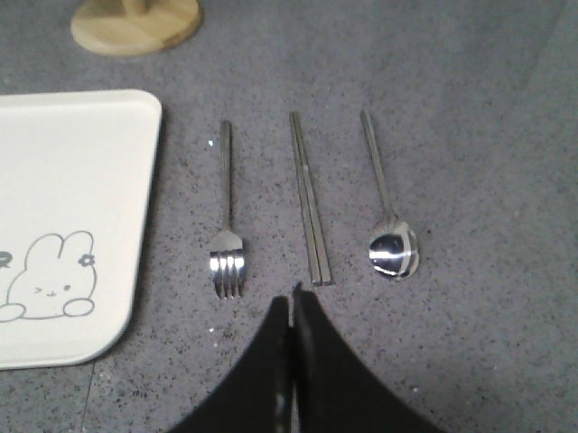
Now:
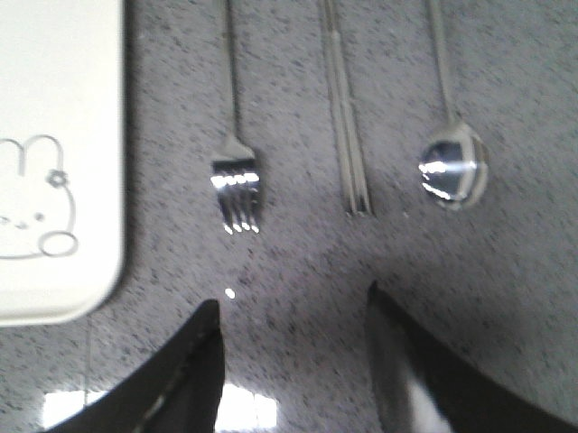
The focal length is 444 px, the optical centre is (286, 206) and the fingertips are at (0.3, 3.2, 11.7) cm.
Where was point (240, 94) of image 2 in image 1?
[234, 203]
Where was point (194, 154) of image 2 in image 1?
[196, 243]
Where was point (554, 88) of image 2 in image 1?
[465, 200]
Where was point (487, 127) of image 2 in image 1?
[417, 224]
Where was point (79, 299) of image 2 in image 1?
[88, 347]
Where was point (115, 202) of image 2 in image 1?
[130, 272]
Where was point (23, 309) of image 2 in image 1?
[40, 356]
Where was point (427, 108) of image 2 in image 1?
[373, 212]
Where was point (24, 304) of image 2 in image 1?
[42, 352]
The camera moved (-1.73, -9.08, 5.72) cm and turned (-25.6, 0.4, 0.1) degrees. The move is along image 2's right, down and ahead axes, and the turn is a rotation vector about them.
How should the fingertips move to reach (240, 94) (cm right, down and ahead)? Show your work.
In image 1: (234, 203)
Lens distortion: small
Without the rotation = (234, 203) rotated by (25.6, -0.4, -0.1) degrees = (225, -10)
Shift in y = -10 − 94 = -104 px
Pixels from centre = -10 − 206 = -216 px
Depth = (focal length × move down − pixels from centre × move ahead) / shift = (444 × (-9.08) − (-216) × 5.72) / (-104) = (-4031.52 − (-1235.52)) / (-104) = -2796 / (-104) = 26.9 cm
Right of the camera = (x − centre x) × depth / focal length = (240 − 286) × 26.9 / 444 = -2.8 cm
Down from the camera = (y − centre y) × depth / focal length = (94 − 206) × 26.9 / 444 = -6.8 cm
Offset = (right, down, depth) − fingertips = (-2.8, -6.8, 26.9) − (0.3, 3.2, 11.7) = (-3.1, -10.0, 15.2) cm
Is that point where the fingertips would close? no
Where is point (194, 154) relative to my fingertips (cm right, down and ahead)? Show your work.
In image 1: (196, 243)
Lens distortion: small
Without the rotation = (196, 243) rotated by (25.6, -0.4, -0.1) degrees = (187, 37)
Shift in y = 37 − 154 = -117 px
Pixels from centre = 37 − 206 = -169 px
Depth = (focal length × move down − pixels from centre × move ahead) / shift = (444 × (-9.08) − (-169) × 5.72) / (-117) = (-4031.52 − (-966.68)) / (-117) = -3064.84 / (-117) = 26.2 cm
Right of the camera = (x − centre x) × depth / focal length = (194 − 286) × 26.2 / 444 = -5.4 cm
Down from the camera = (y − centre y) × depth / focal length = (154 − 206) × 26.2 / 444 = -3.1 cm
Offset = (right, down, depth) − fingertips = (-5.4, -3.1, 26.2) − (0.3, 3.2, 11.7) = (-5.7, -6.3, 14.5) cm
Is that point where the fingertips would close? no
